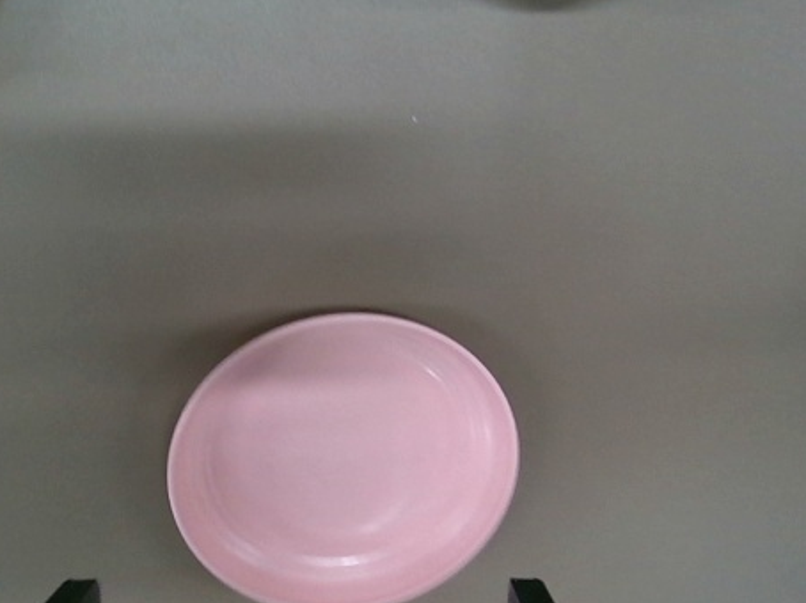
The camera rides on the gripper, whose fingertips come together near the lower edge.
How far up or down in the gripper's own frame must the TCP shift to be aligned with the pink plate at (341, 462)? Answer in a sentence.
For the arm to point straight at the pink plate at (341, 462), its up/down shift in the end effector's frame is 35 millimeters down.
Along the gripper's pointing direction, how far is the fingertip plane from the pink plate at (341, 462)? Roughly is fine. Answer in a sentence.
The approach depth from the fingertips to the pink plate at (341, 462) is about 241 millimeters.
